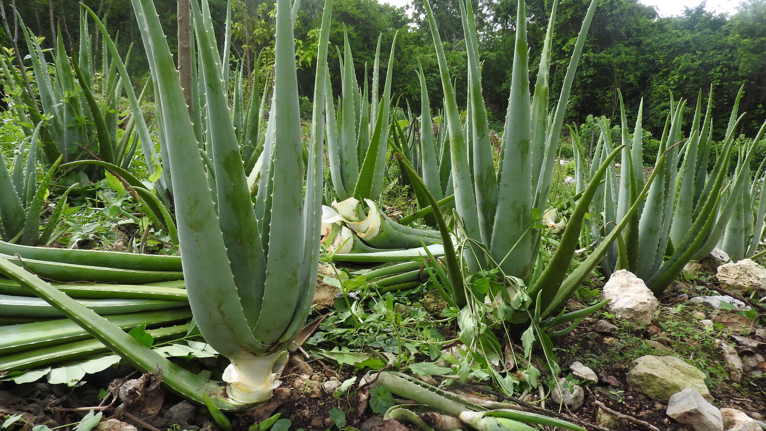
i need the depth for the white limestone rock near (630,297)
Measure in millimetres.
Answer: Maybe 1098mm.
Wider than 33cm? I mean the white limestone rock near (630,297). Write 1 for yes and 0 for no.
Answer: 0
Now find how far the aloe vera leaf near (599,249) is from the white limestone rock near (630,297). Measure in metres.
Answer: About 0.355m apart.
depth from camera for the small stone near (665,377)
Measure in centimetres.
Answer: Estimated at 84.2cm.
